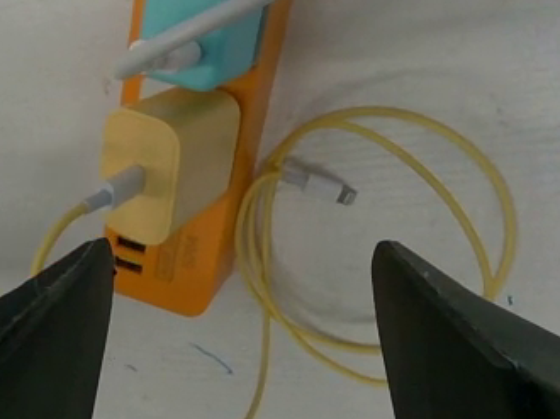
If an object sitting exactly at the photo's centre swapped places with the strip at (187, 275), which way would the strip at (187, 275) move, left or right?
Right.
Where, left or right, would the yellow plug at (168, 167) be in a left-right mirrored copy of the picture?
Right.
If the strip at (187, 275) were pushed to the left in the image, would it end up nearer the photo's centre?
No.
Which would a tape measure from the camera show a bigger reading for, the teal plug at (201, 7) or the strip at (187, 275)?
The strip.
